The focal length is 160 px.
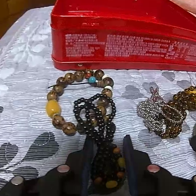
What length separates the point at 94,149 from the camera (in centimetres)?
11.5

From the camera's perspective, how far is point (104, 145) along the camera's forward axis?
0.115 m

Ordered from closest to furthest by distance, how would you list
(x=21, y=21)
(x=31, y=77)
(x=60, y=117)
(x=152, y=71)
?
(x=60, y=117)
(x=31, y=77)
(x=152, y=71)
(x=21, y=21)

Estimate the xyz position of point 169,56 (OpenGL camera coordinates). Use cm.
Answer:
(9.4, 5.6, -18.4)

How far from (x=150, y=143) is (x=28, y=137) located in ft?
0.354

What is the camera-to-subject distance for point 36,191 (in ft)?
0.211

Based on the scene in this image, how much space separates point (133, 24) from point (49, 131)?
133mm

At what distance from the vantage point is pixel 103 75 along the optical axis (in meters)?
0.167

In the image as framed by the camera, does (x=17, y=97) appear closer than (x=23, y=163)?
No

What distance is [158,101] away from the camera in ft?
0.511

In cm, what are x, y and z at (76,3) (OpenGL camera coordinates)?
(-5.3, 21.8, -30.8)

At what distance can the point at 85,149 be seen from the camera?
0.331 feet

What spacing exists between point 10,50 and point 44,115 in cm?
13.9

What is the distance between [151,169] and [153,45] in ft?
0.473

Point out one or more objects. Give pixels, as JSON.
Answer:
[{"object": "brown bead bracelet", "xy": [62, 101]}, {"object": "black bead string", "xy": [95, 119]}]

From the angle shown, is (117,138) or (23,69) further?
(23,69)

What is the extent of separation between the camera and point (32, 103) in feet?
0.476

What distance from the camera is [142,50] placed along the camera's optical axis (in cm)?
17.3
